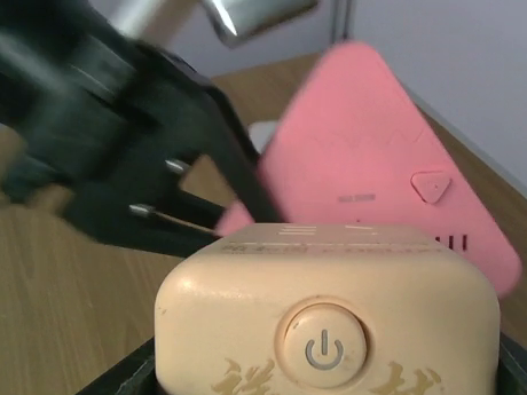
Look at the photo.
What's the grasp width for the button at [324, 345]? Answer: Looks like 1.3 cm.
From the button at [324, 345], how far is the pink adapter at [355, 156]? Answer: The distance is about 13.2 cm.
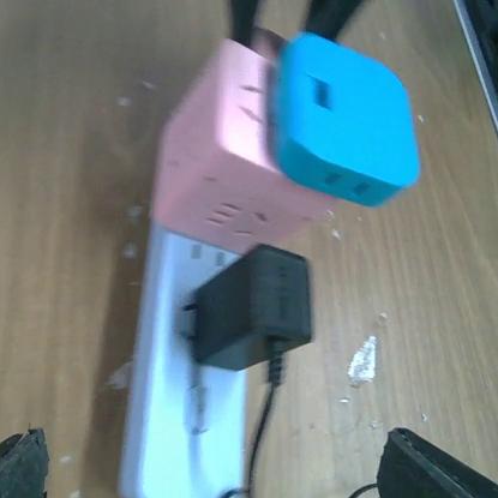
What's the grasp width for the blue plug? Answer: Looks like 5.8 cm.
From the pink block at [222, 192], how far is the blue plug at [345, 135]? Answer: The distance is about 4.9 cm.
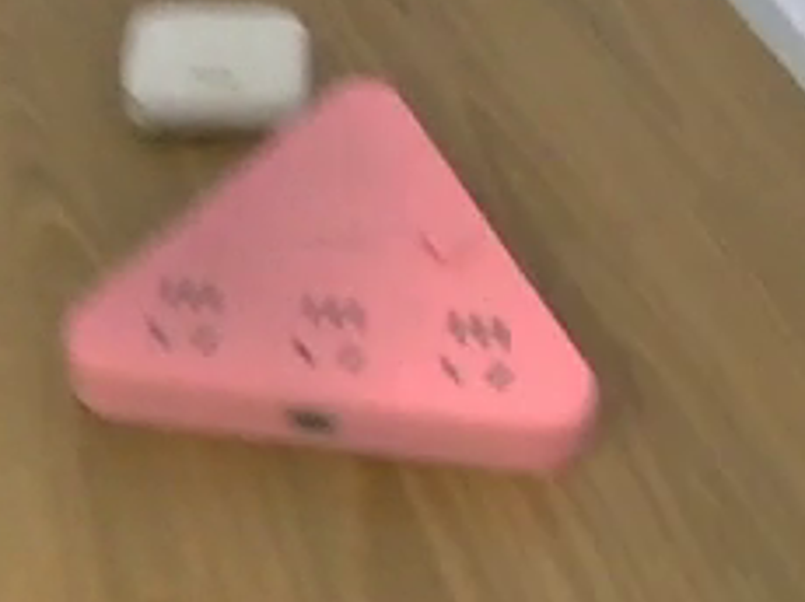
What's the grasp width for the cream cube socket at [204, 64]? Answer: Looks like 6.7 cm.
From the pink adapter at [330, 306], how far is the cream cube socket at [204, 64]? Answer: The distance is about 14.4 cm.
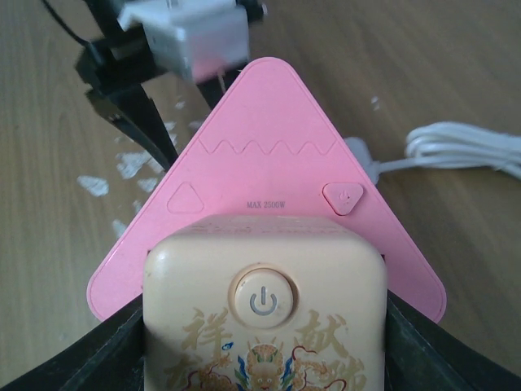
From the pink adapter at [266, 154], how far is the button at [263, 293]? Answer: The distance is about 7.4 cm.
